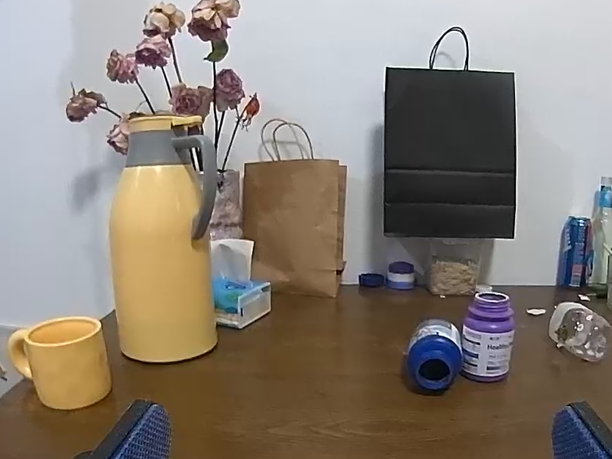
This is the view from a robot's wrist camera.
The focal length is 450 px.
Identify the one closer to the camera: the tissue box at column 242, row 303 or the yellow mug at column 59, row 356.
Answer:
the yellow mug
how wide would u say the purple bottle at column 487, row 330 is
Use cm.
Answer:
~6.3cm
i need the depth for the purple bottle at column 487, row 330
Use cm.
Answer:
~50.8cm
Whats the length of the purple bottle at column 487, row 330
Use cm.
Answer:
~10.8cm
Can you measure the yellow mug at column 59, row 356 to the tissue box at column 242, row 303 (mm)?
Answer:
~321mm
